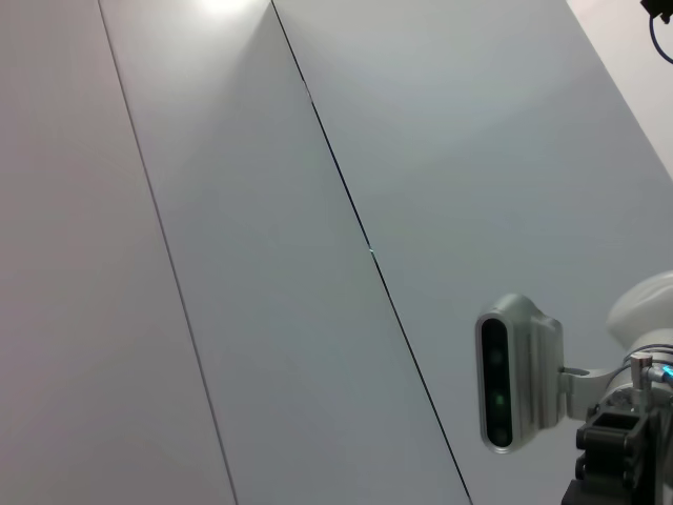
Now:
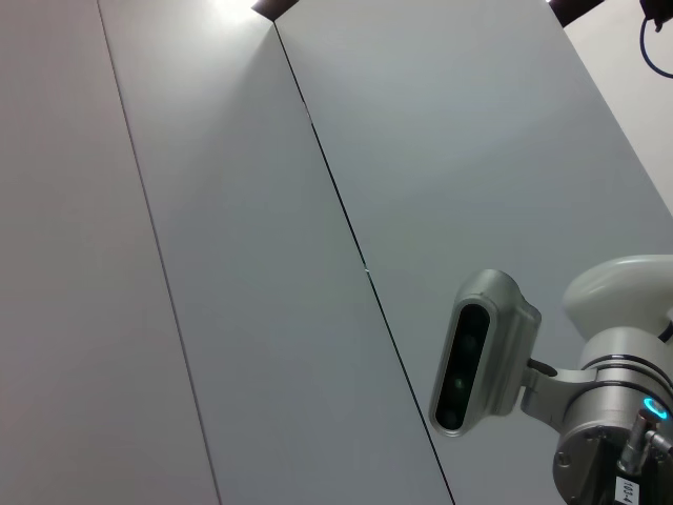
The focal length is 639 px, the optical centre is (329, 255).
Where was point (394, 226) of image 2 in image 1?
[398, 205]
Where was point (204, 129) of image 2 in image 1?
[205, 111]
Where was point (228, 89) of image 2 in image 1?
[228, 70]
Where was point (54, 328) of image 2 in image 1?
[63, 314]
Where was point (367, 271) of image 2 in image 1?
[372, 253]
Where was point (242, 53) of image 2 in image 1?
[241, 32]
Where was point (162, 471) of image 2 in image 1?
[175, 452]
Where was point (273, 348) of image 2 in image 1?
[281, 329]
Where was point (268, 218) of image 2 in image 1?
[272, 199]
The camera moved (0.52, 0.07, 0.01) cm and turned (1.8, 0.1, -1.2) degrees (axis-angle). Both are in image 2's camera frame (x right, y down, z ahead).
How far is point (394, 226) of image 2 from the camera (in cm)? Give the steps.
Match in image 1: (398, 205)
Lens distortion: small
Without the rotation = (398, 205) rotated by (-1.8, -0.1, 1.2) degrees = (398, 227)
Parallax in x = 398 - 394 = 4 px, too small to triangulate
Depth ~ 97.6 cm
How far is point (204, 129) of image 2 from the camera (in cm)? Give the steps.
Match in image 1: (205, 111)
Lens distortion: small
Without the rotation = (205, 111) rotated by (-1.8, -0.1, 1.2) degrees = (207, 129)
Parallax in x = 207 - 204 = 3 px, too small to triangulate
Depth ~ 83.3 cm
